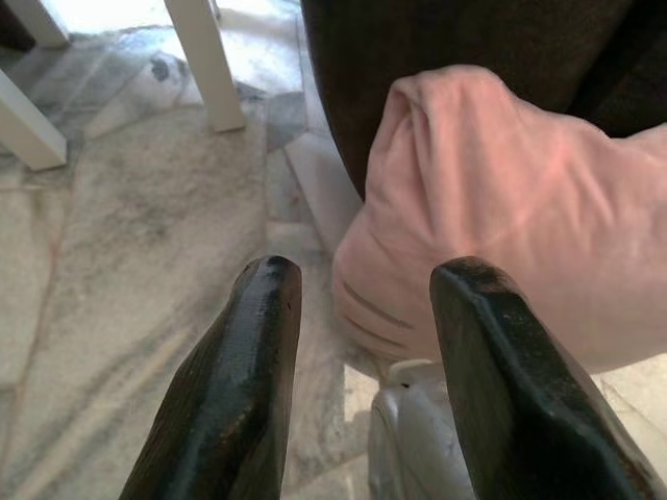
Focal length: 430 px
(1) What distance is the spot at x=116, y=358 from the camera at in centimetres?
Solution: 52.2 cm
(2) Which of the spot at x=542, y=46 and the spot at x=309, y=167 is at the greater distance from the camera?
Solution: the spot at x=309, y=167
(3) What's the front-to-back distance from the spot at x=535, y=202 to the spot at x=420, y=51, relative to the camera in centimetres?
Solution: 3.9 cm
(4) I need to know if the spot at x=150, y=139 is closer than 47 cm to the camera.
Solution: nope
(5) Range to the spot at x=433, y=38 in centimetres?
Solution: 28.5 cm
